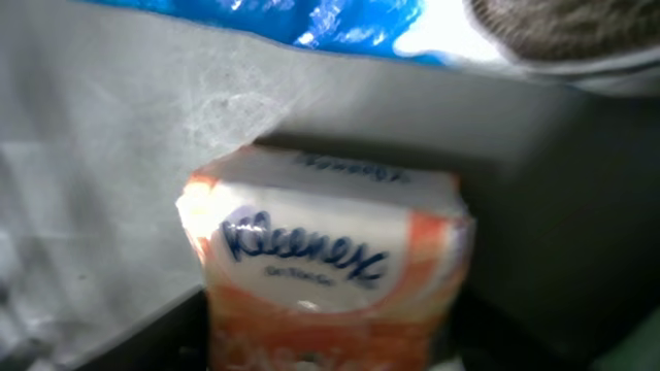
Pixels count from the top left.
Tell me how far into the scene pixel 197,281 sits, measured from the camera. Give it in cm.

Approx. 11 cm

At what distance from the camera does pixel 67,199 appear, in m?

Approx. 0.10 m

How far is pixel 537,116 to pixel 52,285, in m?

Approx. 0.16 m

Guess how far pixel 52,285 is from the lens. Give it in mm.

Approx. 120 mm

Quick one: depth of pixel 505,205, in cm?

Approx. 8 cm

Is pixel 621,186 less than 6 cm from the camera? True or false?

False

